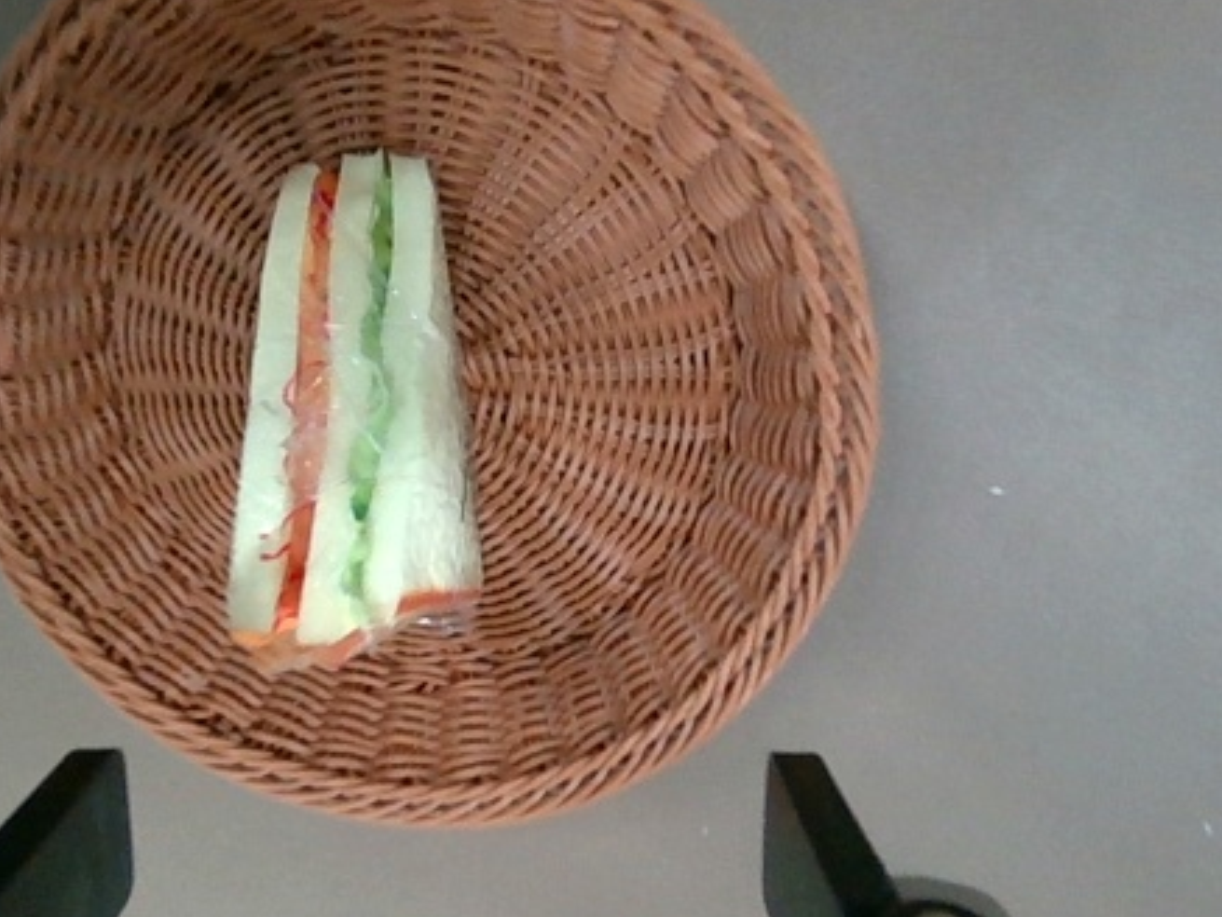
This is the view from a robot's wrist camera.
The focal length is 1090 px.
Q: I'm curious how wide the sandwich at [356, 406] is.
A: approximately 63 mm
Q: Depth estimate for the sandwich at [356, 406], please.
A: approximately 290 mm
